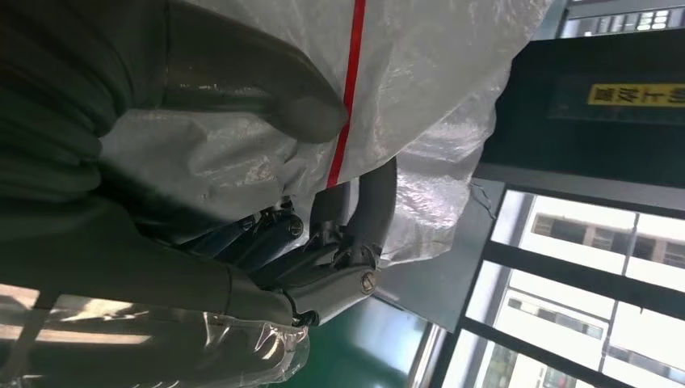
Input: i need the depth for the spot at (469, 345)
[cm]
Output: ~215.4 centimetres
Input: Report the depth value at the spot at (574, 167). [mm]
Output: ~272 millimetres
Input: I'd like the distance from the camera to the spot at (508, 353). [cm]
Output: ~200.9 centimetres
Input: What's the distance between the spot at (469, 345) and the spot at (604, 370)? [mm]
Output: ~675 millimetres
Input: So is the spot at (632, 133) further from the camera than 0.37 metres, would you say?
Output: No
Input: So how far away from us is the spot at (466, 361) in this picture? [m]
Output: ~2.132 metres
